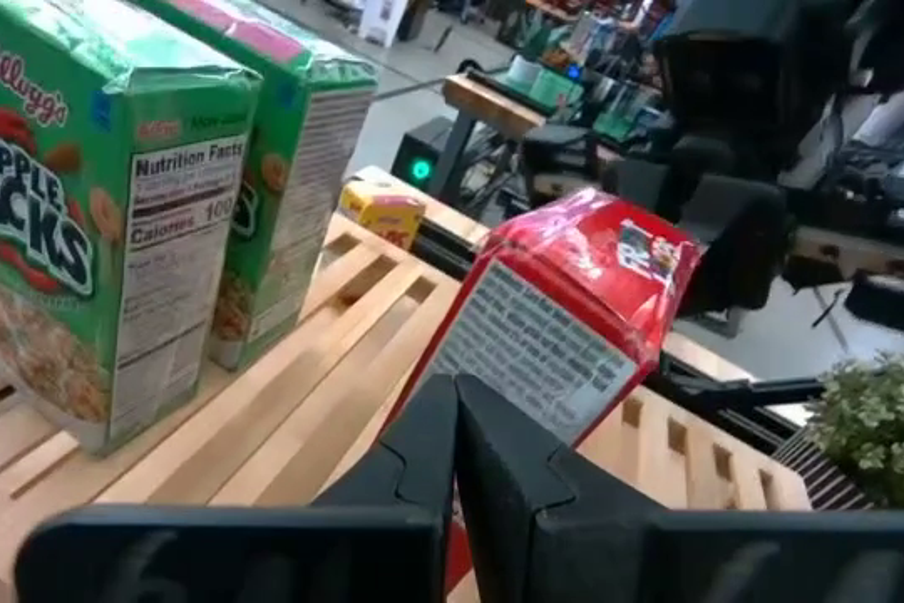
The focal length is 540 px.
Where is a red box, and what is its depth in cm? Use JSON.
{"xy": [563, 310], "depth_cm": 11.0}
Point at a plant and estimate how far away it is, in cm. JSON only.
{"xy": [876, 421], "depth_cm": 42.7}
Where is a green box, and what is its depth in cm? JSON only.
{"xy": [91, 108], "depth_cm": 11.7}
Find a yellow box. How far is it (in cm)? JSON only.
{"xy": [380, 203], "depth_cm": 50.5}
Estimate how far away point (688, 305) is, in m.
0.228
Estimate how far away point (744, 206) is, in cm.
20.1
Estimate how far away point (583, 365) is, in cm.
11.0
